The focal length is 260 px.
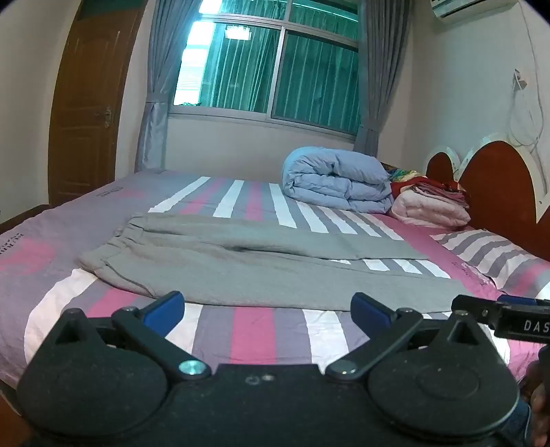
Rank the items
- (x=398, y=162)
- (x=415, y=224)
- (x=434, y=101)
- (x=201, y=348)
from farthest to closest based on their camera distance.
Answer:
(x=398, y=162), (x=434, y=101), (x=415, y=224), (x=201, y=348)

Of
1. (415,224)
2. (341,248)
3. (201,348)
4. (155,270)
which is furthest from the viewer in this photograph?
(415,224)

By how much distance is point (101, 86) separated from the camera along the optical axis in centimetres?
152.8

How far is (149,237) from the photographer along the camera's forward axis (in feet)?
1.790

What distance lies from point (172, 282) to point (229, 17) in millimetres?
2235

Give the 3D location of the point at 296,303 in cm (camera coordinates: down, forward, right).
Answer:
(10.9, 40.6, 4.2)

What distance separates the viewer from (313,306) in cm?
40.3

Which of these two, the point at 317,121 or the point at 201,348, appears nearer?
the point at 201,348

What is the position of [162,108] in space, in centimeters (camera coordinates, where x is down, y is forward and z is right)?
(-95.7, 162.5, -81.3)

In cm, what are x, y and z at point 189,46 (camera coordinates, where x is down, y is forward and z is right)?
(-158.8, 163.3, -68.2)

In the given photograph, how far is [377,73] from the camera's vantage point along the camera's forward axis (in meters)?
1.690

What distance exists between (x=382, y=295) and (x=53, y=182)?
2.661 m

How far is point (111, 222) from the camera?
0.599 m

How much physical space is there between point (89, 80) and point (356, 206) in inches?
91.66

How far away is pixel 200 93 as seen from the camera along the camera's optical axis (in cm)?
180.8

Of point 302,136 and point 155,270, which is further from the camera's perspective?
point 302,136

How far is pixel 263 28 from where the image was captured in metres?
1.648

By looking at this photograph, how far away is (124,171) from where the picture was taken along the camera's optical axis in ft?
6.022

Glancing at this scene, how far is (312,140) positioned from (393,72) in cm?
101.4

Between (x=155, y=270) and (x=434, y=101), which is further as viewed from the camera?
(x=434, y=101)

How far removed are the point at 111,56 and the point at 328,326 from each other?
2454 mm

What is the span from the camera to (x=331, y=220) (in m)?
0.930

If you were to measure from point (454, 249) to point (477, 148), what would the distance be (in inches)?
31.36
